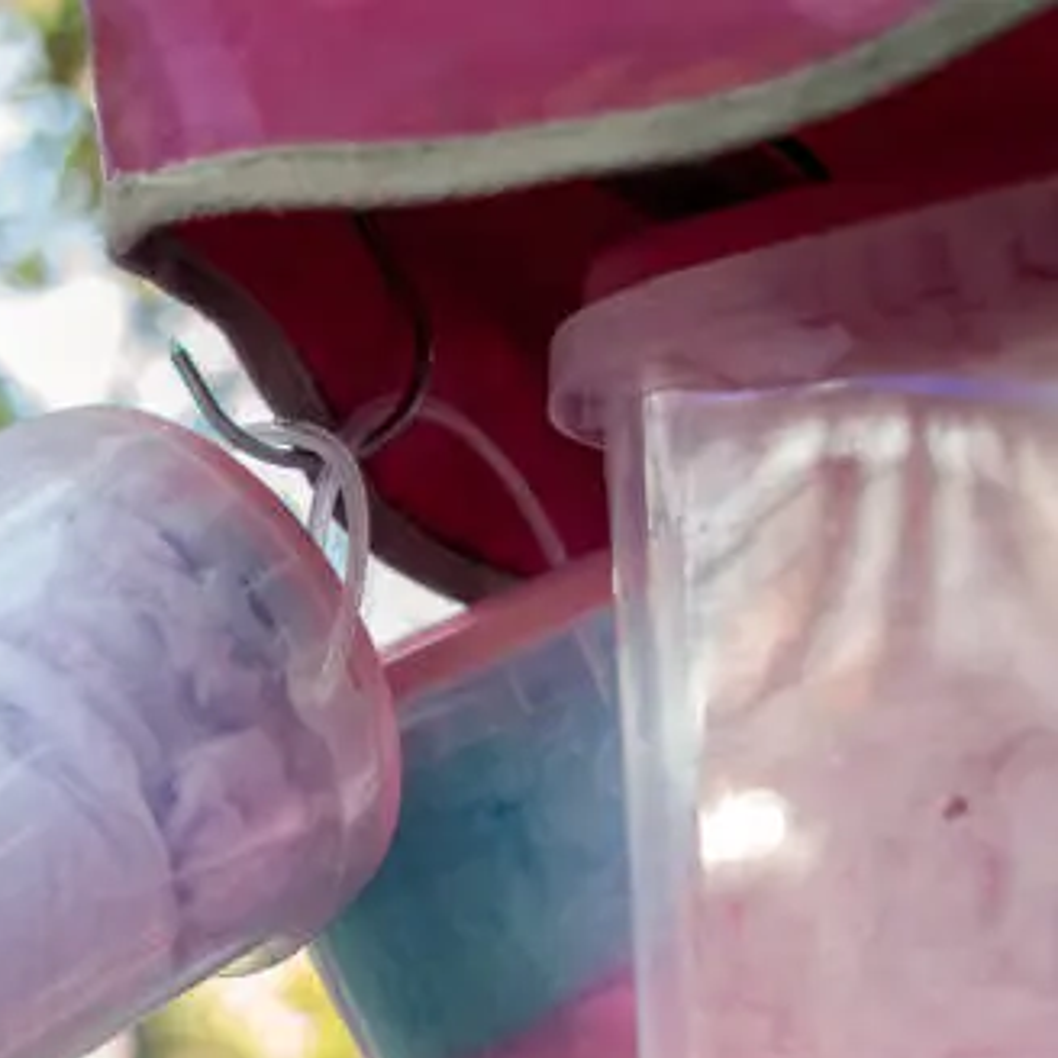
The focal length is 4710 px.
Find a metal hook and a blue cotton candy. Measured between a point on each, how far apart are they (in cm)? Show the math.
Metal hook: at (420, 340), depth: about 87.2 cm
Blue cotton candy: at (495, 862), depth: about 86.9 cm
Difference in the image plane: about 9.8 cm
Depth difference = 87.2 - 86.9 = 0.3 cm
Straight-line distance = sqrt(difference in the image plane^2 + depth difference^2) = sqrt(9.8^2 + 0.3^2) = 9.8 cm
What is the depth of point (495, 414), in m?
0.92
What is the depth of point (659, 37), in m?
0.72
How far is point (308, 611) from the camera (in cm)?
80.5
